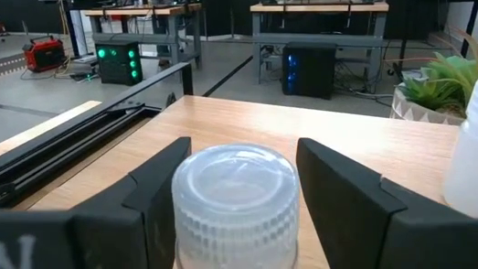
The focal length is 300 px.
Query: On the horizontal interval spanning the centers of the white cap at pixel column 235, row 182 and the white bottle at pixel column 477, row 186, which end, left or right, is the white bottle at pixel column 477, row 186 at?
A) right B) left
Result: A
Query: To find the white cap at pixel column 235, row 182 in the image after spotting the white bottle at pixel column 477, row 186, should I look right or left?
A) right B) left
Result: B
